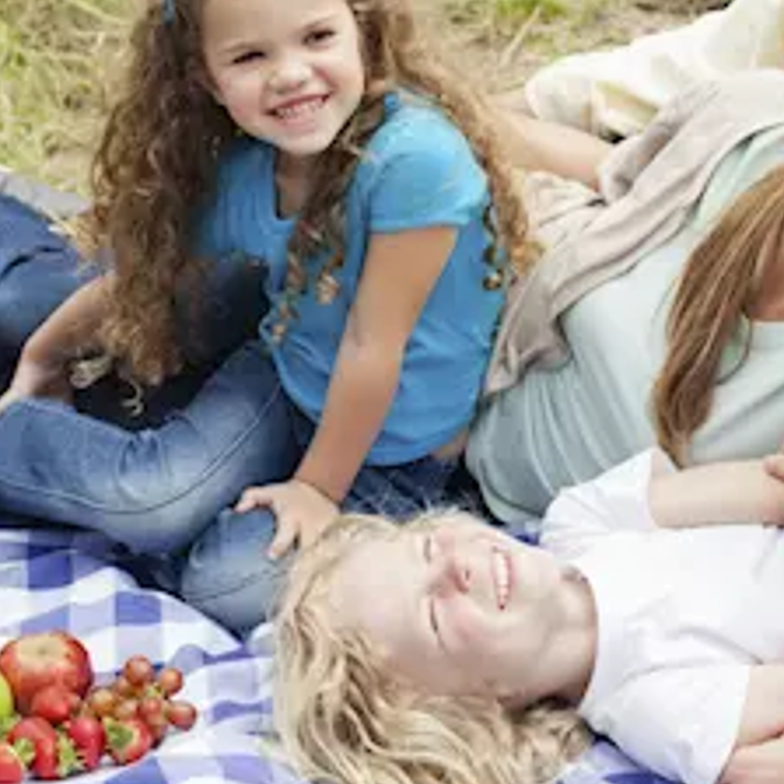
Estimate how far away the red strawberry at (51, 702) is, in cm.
284.8
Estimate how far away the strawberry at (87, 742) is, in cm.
279.3
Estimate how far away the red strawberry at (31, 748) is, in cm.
277.0
